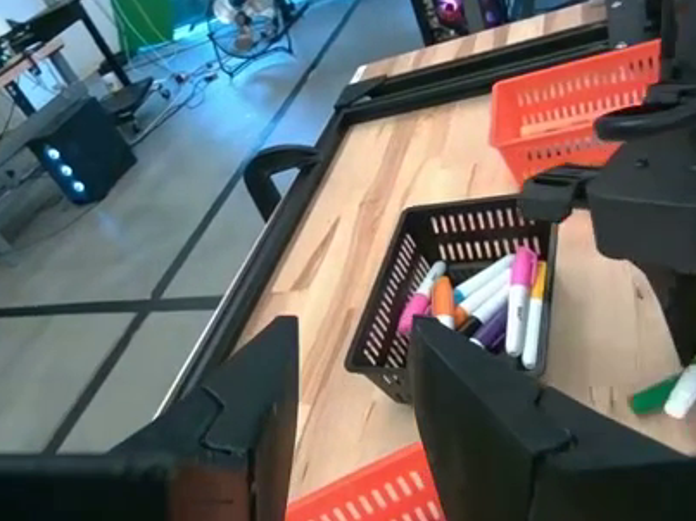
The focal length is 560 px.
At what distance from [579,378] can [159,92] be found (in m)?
4.678

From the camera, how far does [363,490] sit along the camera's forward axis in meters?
0.273

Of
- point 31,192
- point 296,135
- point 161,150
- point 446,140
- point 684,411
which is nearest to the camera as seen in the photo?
point 684,411

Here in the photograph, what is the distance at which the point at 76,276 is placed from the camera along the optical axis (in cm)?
265.2

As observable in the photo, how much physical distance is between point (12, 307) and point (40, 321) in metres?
0.352

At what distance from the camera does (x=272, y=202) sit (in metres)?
0.670

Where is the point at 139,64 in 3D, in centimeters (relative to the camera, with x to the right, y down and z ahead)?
(-186.4, -174.9, 480.9)

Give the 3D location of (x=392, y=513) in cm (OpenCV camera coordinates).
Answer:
(2.2, 12.6, 28.3)

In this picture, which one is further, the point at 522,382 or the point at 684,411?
the point at 684,411

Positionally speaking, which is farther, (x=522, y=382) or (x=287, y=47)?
(x=287, y=47)

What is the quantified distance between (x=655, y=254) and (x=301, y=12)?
486.5 centimetres

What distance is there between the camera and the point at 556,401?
73 millimetres

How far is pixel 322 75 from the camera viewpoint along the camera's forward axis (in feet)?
11.151

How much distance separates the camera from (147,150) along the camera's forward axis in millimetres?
3640

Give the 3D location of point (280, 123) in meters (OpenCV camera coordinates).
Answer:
(-0.380, -0.768, 3.095)

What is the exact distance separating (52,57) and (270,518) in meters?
4.062

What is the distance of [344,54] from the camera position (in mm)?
3542

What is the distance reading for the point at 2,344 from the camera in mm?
2417

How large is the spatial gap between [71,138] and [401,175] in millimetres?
3151

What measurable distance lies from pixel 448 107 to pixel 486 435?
61.5 centimetres

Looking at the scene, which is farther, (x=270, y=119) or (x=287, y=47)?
(x=287, y=47)

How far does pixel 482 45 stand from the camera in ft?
2.390

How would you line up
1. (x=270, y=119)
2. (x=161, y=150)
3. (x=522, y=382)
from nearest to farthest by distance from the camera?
(x=522, y=382), (x=270, y=119), (x=161, y=150)
